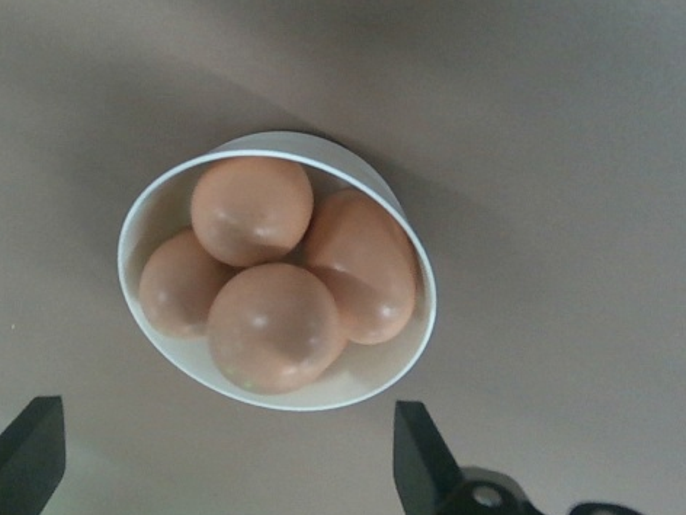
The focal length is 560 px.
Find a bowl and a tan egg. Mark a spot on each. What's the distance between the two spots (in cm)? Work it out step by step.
Bowl: at (362, 371), depth ≈ 22.9 cm
Tan egg: at (275, 335), depth ≈ 17.7 cm
Gap across the image ≈ 4.5 cm
Depth gap = 22.9 − 17.7 = 5.2 cm
Distance = √(gap across the image² + depth gap²) = √(4.5² + 5.2²) = 6.9 cm
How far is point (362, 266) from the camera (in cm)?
19.5
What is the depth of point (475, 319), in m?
0.251
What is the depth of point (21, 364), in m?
0.335
